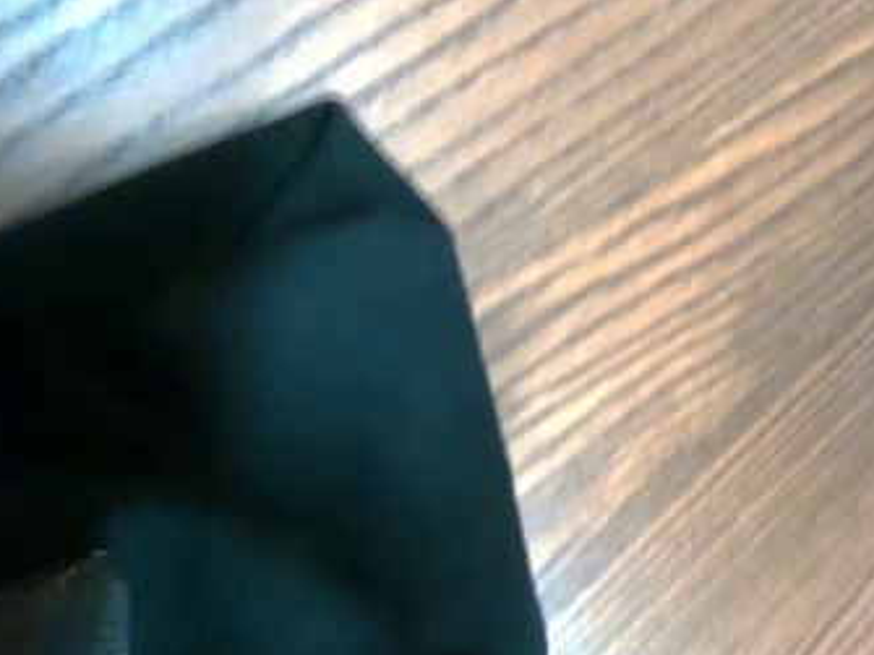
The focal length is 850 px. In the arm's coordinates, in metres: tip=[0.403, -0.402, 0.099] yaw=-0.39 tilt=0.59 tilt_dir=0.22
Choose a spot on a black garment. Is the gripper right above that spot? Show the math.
Black garment: at (168, 384)
Going straight down, the gripper lands at: (308, 410)
Error right in the picture ≈ -0.026 m
Error up in the picture ≈ 0.009 m
Picture right, in the arm's axes = (cos(yaw), sin(yaw)) = (cos(-0.39), sin(-0.39)) = (0.925, -0.380)
Picture up, in the arm's axes = (-sin(yaw), cos(yaw)) = (0.380, 0.925)
Move = error right * picture right + error up * picture up = -0.026 * (0.925, -0.380) + 0.009 * (0.380, 0.925) = (-0.021, 0.018) m
Goal = tip + move = (0.403, -0.402) + (-0.021, 0.018) = (0.382, -0.384) m
Distance to move = sqrt((-0.021)^2 + 0.018^2) = 0.028 m
Lined up (within 0.02 m)? 0.028 >= 0.02, so no
